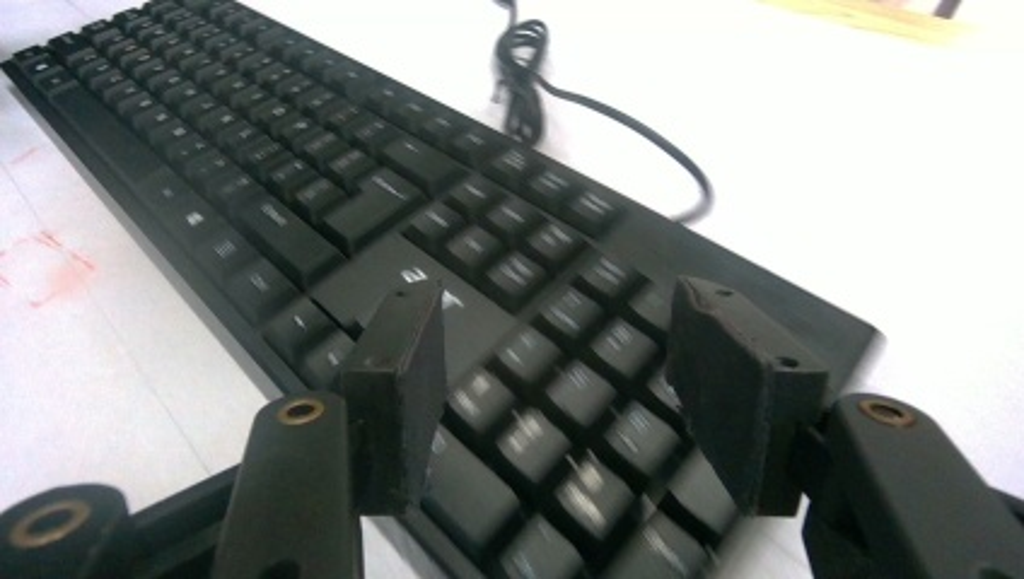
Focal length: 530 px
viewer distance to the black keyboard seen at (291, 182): 8.0 inches
